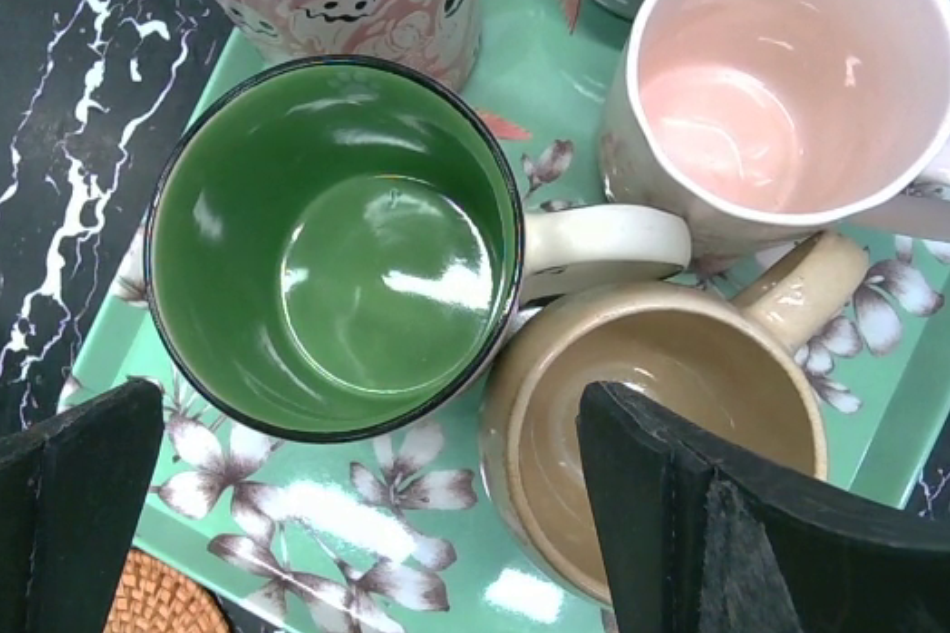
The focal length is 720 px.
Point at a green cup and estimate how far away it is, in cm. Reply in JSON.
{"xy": [343, 251], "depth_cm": 28.3}
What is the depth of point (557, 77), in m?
0.289
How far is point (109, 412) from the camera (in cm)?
12.1
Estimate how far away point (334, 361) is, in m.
0.281
